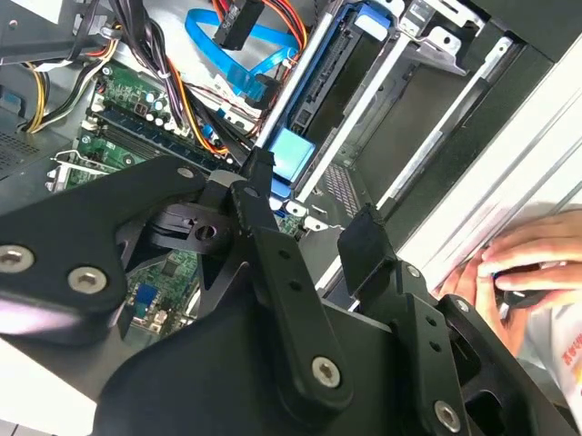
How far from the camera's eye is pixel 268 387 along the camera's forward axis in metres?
0.063

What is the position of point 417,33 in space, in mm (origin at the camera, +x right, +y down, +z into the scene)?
(65, -93, 181)

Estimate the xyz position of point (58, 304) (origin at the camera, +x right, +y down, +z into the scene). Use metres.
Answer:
(-0.036, 0.014, 0.056)

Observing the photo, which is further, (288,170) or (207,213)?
(288,170)

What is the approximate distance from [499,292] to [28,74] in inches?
20.82

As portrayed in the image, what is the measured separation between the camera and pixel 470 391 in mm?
95

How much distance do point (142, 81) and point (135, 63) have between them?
0.056 feet

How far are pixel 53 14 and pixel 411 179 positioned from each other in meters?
0.200

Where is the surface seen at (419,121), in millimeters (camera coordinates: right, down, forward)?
(92, -67, 254)

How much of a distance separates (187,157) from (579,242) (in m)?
0.390

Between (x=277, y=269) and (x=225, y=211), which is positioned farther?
(x=225, y=211)

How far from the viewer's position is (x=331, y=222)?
0.230 metres

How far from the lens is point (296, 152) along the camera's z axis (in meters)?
0.207

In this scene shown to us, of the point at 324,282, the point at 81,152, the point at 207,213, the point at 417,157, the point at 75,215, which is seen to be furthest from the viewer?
the point at 81,152

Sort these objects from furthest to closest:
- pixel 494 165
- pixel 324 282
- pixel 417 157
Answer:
pixel 494 165 > pixel 324 282 > pixel 417 157

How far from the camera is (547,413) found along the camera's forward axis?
83mm

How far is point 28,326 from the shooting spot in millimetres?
56

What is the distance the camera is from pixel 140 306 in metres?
0.421

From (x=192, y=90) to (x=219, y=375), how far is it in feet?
0.891

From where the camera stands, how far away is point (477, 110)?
7.04 inches

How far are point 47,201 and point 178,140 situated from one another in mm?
280

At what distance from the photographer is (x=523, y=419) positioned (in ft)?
0.267

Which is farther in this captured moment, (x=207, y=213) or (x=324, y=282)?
(x=324, y=282)
